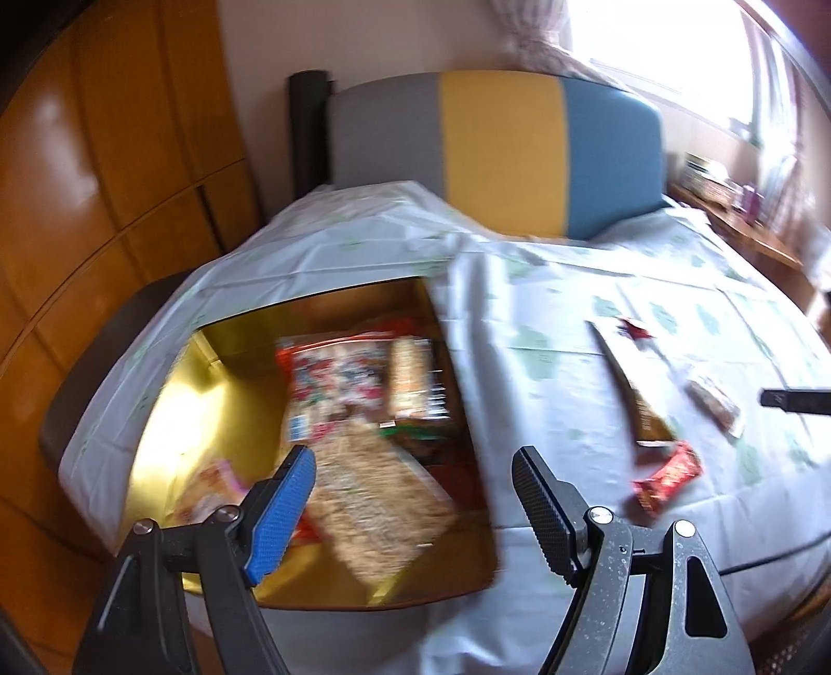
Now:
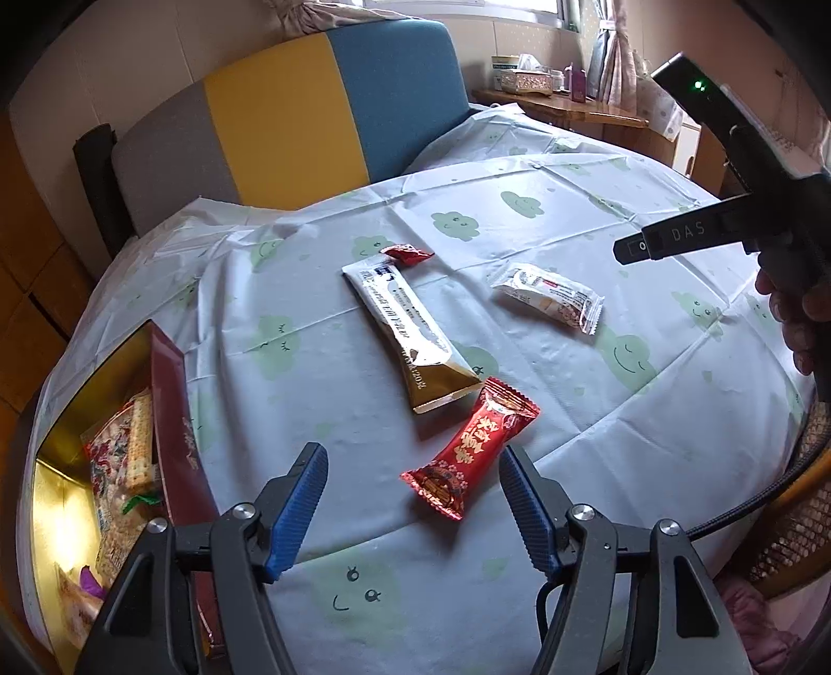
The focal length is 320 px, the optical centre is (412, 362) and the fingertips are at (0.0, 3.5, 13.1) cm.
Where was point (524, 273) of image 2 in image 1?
[706, 377]
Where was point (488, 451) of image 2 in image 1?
[677, 485]
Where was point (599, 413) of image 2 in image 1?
[727, 489]
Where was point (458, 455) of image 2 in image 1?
[664, 480]
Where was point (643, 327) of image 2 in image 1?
[761, 445]
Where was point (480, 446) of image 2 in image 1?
[675, 480]
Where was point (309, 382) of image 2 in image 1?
[565, 395]
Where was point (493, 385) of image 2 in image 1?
[684, 446]
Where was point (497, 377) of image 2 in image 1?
[685, 442]
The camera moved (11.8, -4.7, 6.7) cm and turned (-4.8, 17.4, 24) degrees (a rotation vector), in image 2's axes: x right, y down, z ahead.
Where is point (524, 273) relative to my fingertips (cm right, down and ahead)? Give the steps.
In image 1: (706, 377)
Lens distortion: too large to triangulate
Estimated depth ≈ 24.1 cm
Right of the camera ≈ 9.1 cm
Down from the camera ≈ -7.2 cm
Offset = (right, down, depth) - fingertips = (9.1, -7.2, 24.1) - (0.0, 3.5, 13.1) = (9.1, -10.7, 11.0) cm
Would the fingertips close on that exact spot? no
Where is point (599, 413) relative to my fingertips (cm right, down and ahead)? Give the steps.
In image 1: (727, 489)
Lens distortion: too large to triangulate
Estimated depth ≈ 17.1 cm
Right of the camera ≈ 11.5 cm
Down from the camera ≈ 3.2 cm
Offset = (right, down, depth) - fingertips = (11.5, 3.2, 17.1) - (0.0, 3.5, 13.1) = (11.5, -0.3, 4.0) cm
Would the fingertips close on that exact spot? no
